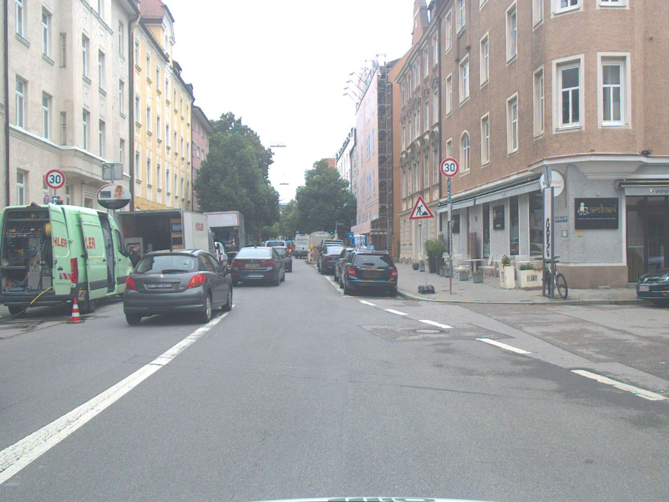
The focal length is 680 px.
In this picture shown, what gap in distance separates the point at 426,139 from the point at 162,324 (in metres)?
31.1

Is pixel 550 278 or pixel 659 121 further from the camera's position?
pixel 659 121

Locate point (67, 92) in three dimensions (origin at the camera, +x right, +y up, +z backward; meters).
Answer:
(-12.57, 7.13, -32.05)

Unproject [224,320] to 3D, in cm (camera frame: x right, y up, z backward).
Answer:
(-234, -141, -1443)

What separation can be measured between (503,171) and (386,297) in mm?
9166

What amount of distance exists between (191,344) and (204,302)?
271 centimetres

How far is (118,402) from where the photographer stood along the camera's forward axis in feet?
22.3

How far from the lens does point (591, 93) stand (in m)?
20.2

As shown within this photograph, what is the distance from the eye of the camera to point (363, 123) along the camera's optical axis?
67484mm

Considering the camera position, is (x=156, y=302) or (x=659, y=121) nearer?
(x=156, y=302)

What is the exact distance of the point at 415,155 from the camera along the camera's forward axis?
46.5 metres

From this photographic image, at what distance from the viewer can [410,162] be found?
160ft

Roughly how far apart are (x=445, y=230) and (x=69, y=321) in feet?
86.7

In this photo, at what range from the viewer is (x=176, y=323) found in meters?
13.8

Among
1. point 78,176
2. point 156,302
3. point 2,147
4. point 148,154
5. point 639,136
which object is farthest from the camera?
point 148,154

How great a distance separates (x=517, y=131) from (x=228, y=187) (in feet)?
142

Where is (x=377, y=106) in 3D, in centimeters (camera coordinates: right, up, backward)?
(367, 1171, -5749)

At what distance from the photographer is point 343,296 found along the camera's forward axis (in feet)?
70.0

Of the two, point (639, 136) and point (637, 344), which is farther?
point (639, 136)

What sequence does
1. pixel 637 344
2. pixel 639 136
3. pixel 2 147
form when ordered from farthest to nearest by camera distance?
pixel 2 147 → pixel 639 136 → pixel 637 344

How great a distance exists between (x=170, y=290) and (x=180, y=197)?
52.8 metres

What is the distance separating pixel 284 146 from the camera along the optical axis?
185ft

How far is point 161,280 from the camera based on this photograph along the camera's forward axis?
13.3 metres
